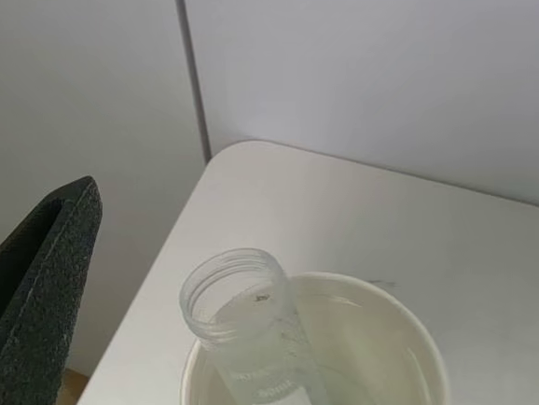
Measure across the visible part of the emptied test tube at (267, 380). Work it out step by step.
Actual span ≈ 2.9 cm
Edges: (235, 400), (311, 355)
Apparent span = √((311 - 235)² + (400 - 355)²) = 88 px
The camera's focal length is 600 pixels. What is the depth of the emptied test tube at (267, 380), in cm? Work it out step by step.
Depth = focal length × actual span / apparent span = 600 × 2.9 / 88 = 19.8 cm
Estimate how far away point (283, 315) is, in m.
0.206
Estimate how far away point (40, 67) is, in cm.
39.8
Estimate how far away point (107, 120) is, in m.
0.415
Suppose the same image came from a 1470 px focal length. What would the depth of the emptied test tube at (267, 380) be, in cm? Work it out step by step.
Depth = focal length × actual span / apparent span = 1470 × 2.9 / 88 = 48.4 cm
